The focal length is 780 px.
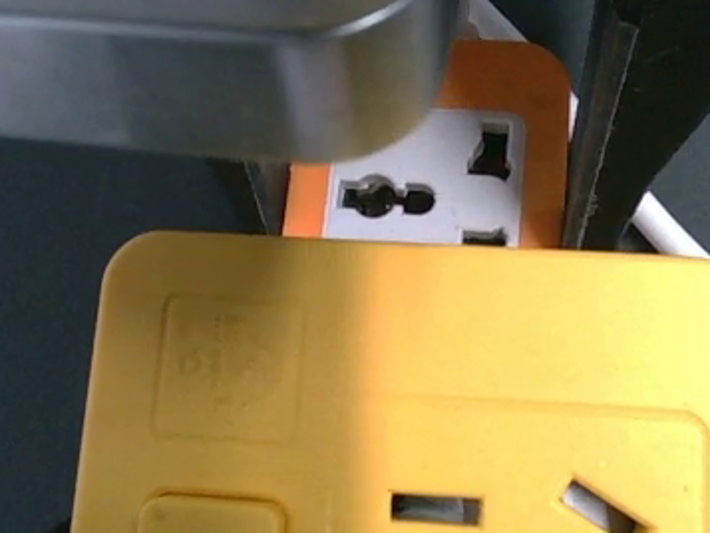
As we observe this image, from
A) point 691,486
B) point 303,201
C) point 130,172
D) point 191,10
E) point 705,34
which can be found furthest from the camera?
point 130,172

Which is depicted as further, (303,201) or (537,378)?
(303,201)

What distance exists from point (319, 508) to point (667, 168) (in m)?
0.13

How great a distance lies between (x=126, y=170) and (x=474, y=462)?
0.480 feet

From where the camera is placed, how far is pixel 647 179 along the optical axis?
0.11 m

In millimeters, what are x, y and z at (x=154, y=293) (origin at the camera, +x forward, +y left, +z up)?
(80, 20, -3)

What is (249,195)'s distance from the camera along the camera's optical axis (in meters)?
0.14

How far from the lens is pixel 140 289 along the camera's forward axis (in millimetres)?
80

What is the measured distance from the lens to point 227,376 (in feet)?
0.25

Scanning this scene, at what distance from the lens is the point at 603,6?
97mm

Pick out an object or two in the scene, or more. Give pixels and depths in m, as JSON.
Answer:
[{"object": "yellow plug", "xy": [406, 478], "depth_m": 0.072}]

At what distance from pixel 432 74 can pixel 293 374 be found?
3.9cm

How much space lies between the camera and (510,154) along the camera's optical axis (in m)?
0.14

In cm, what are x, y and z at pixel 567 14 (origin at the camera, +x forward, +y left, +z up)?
(17.7, -4.9, 5.8)

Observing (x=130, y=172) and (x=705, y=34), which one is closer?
(x=705, y=34)

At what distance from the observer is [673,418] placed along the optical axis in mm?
70

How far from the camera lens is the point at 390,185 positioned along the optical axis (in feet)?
0.46

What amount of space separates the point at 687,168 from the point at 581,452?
117 mm
